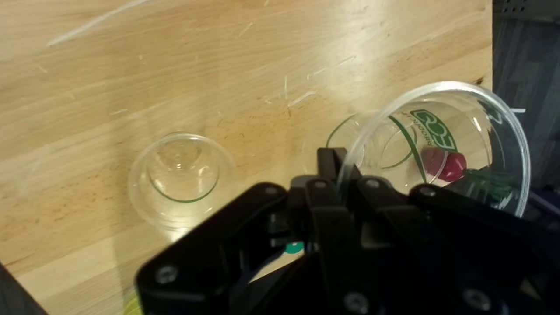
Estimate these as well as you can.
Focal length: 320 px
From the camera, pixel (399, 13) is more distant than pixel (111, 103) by 6.5 cm.
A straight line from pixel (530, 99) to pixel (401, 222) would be 198.1 cm long.
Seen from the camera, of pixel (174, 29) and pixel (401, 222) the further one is pixel (174, 29).
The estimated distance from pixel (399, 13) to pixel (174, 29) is 27.1 cm.
